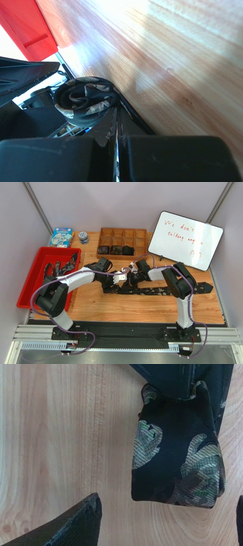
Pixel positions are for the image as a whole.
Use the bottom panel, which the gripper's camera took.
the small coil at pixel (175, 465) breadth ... 3.4 cm.
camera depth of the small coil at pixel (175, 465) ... 12.9 cm.
